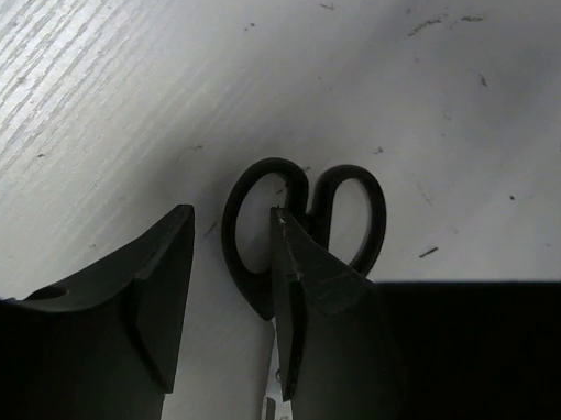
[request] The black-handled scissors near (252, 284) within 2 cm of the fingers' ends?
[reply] no
